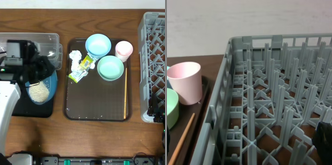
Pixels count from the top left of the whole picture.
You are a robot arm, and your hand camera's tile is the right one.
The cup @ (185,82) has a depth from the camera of 30.8 cm.
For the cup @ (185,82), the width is 6.4 cm.
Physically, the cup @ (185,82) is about 10.0 cm in length.
